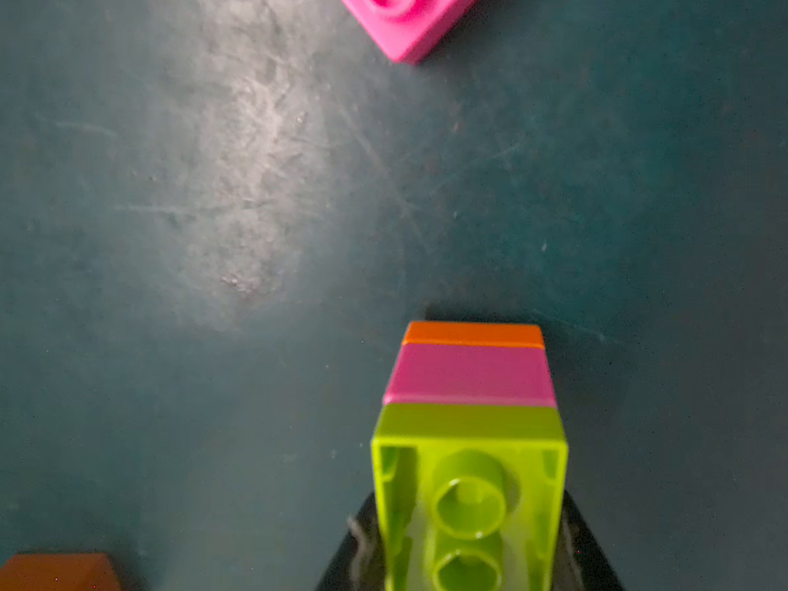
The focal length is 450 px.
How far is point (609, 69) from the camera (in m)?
0.094
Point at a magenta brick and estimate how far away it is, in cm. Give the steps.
Location: (439, 373)
Edge pixels: (392, 374), (550, 376)
Size in the image = √((550 − 392)² + (376 − 374)²) = 158 px
True size ≈ 3.2 cm
Depth = focal length × true size ÷ size in the image = 450 × 3.2 ÷ 158 = 9.1 cm
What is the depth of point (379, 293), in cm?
11.3
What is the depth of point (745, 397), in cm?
11.8
